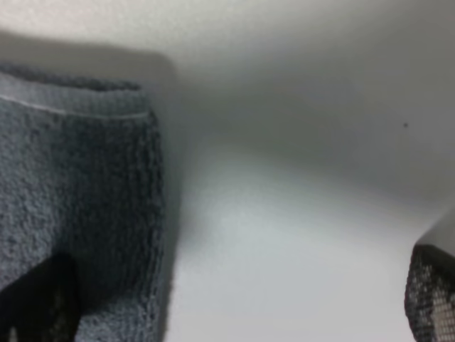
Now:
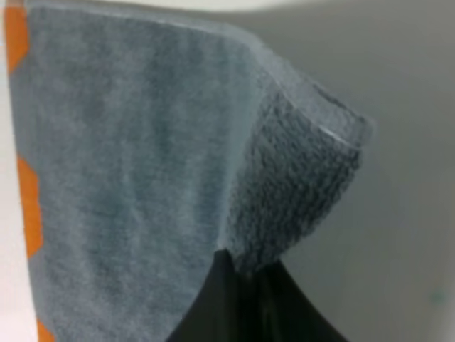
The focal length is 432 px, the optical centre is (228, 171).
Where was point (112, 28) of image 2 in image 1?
out of view
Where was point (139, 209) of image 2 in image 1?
out of view
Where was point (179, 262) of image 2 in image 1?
out of view
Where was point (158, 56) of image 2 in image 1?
out of view
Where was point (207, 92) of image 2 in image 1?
out of view
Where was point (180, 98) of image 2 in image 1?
out of view
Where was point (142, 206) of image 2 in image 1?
out of view
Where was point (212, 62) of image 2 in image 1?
out of view
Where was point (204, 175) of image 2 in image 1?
out of view
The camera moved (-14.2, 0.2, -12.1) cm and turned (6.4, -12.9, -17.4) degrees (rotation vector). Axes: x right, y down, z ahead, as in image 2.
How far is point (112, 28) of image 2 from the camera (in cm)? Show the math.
In image 1: out of view, so can't triangulate
Depth by eye ~ 27.2 cm
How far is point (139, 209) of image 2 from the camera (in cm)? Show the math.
In image 1: out of view, so can't triangulate
Depth by eye ~ 29.4 cm
